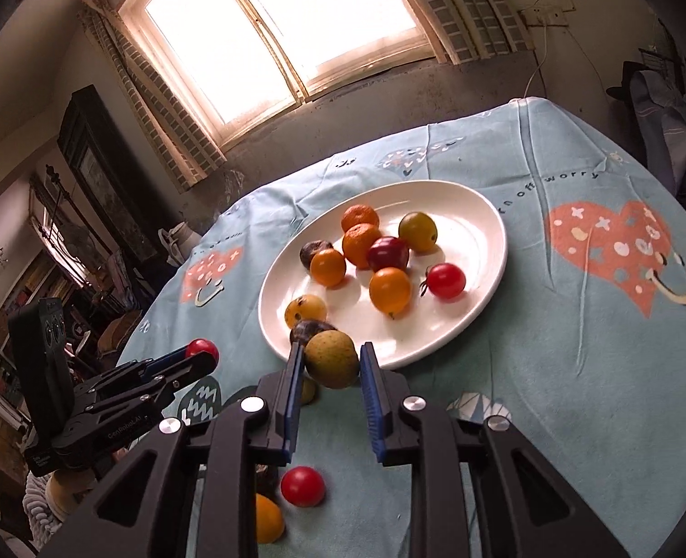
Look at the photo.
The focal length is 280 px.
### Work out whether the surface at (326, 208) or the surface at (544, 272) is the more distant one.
surface at (326, 208)

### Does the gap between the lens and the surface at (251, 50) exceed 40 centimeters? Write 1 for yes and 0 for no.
1

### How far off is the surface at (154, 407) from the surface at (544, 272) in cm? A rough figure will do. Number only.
29

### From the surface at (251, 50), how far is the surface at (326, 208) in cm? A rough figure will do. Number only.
97

